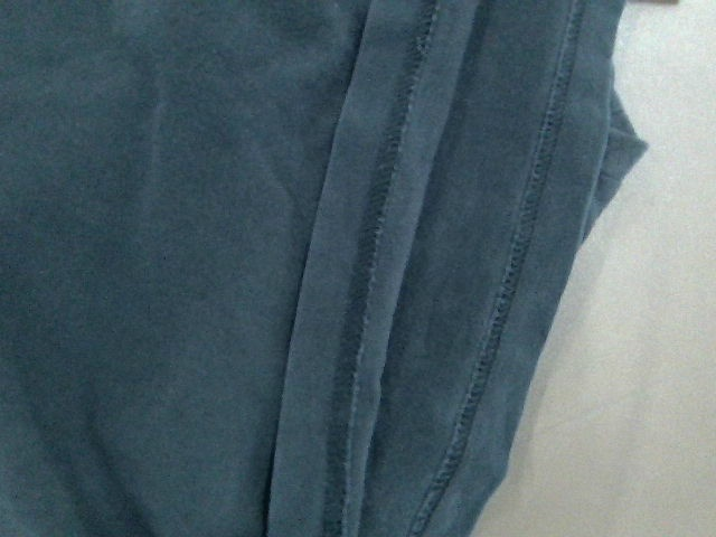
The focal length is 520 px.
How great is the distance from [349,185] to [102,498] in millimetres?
116

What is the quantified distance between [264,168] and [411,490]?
0.107 m

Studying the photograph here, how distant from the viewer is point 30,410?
0.145m

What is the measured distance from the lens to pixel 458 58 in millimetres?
172

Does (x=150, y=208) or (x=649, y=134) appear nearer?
(x=150, y=208)

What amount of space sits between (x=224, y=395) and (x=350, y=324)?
0.042 meters

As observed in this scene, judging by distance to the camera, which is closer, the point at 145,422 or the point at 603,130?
the point at 145,422

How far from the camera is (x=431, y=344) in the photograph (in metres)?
0.160

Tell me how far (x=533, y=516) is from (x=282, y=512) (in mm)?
80

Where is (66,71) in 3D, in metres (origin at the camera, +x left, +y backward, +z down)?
(0.091, -0.160, -0.061)

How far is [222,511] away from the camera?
149 millimetres

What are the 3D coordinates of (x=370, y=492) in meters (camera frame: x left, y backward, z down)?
(-0.003, -0.153, 0.067)

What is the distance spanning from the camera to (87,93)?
0.159 metres

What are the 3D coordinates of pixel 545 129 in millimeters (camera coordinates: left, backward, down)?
(-61, -170, -45)

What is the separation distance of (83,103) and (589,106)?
0.529 ft

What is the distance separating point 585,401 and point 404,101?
11.6cm

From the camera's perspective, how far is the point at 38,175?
0.153 m

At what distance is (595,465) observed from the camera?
6.71 inches

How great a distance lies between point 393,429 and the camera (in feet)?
0.510

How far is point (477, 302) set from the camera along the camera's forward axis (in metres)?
0.162
